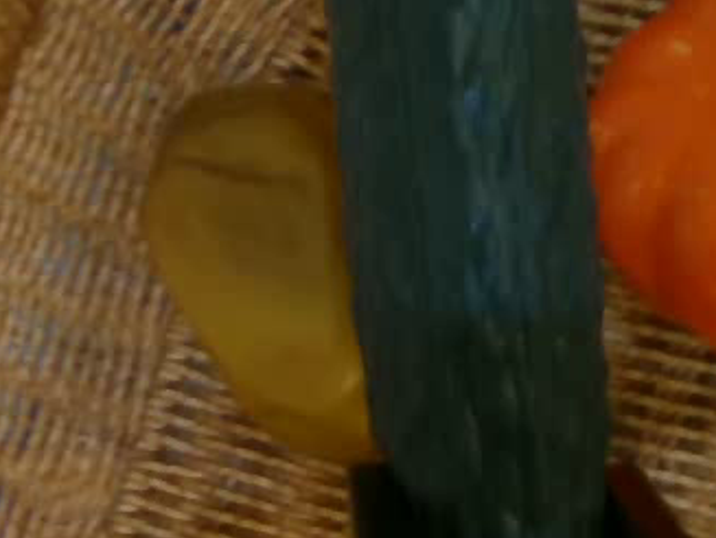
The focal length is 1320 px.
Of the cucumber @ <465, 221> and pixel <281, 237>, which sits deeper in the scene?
pixel <281, 237>
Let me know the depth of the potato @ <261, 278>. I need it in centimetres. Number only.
27.7
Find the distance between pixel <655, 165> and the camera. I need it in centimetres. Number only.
26.5
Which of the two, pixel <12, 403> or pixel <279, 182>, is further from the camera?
pixel <12, 403>
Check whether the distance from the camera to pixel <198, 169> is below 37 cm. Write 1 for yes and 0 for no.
1
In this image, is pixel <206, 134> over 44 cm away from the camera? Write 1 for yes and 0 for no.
0
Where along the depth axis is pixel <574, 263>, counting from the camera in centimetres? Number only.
15.9
